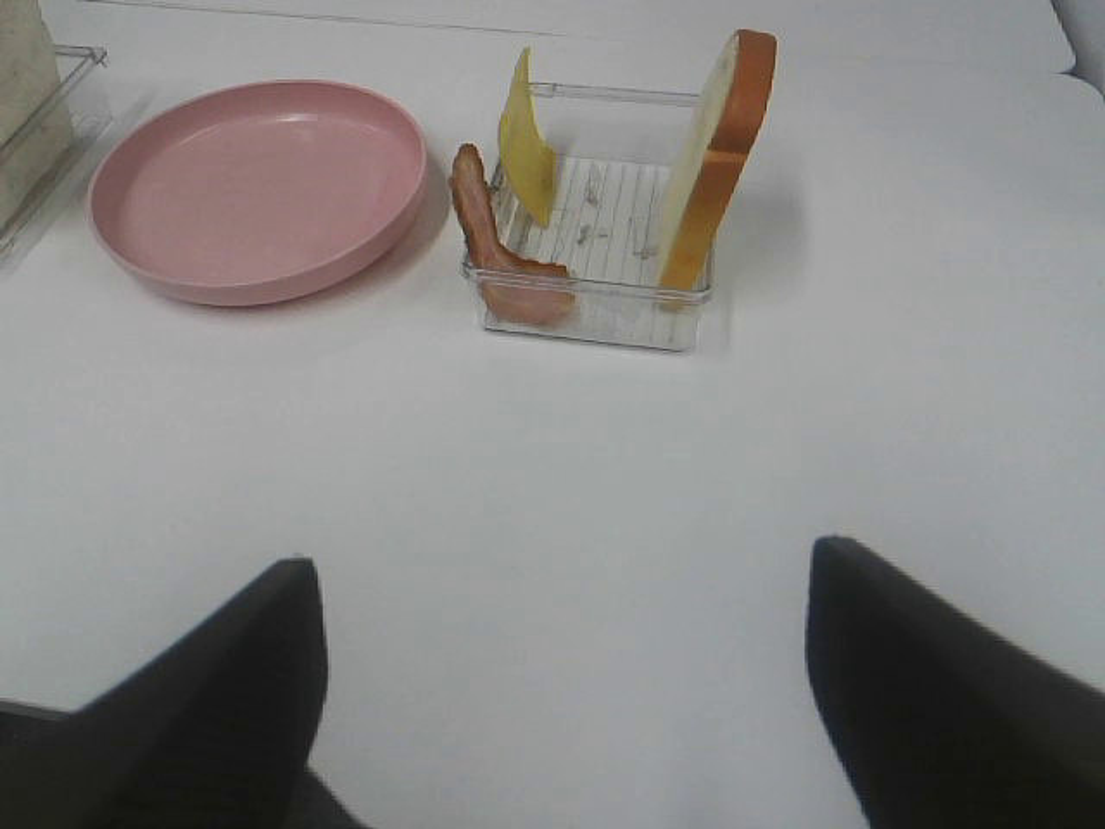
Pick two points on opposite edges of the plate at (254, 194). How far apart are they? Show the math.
Actual span ~ 19.8 cm
Opposite edges: (92, 221), (426, 166)
Span in pixels = sqrt((426 - 92)**2 + (221 - 166)**2) = 338 px
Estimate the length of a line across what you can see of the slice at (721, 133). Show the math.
Actual span ~ 13.3 cm
Opposite edges: (663, 286), (760, 33)
Span in pixels = sqrt((760 - 663)**2 + (286 - 33)**2) = 271 px
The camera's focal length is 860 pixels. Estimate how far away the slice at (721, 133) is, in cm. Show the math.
Distance = focal length * actual span / span in pixels = 860 * 13.3 / 271 = 42.2 cm
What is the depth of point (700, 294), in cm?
44.3
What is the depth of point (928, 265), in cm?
52.1
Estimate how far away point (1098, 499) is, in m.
0.41
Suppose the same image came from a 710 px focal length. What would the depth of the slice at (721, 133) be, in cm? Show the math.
Distance = focal length * actual span / span in pixels = 710 * 13.3 / 271 = 34.8 cm
